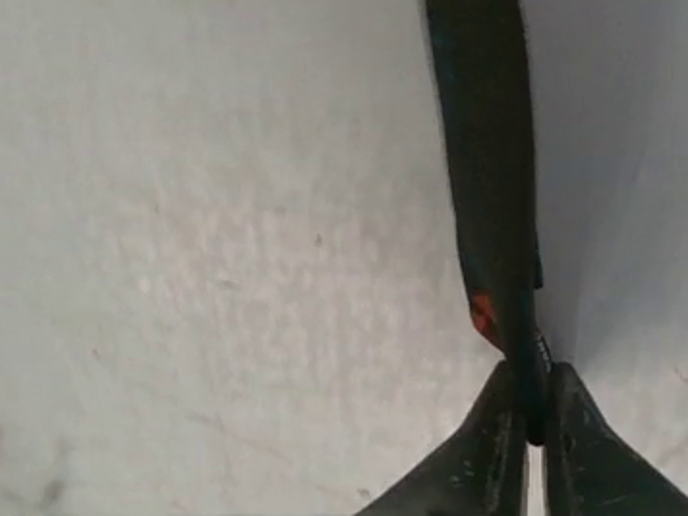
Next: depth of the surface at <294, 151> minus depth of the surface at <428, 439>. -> About -2.6 cm.
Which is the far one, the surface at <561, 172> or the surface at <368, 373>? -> The surface at <368, 373>.
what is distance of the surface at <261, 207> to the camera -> About 14.3 cm.
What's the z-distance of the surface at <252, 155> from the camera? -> About 13.8 cm.
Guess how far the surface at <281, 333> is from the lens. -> About 15.6 cm.
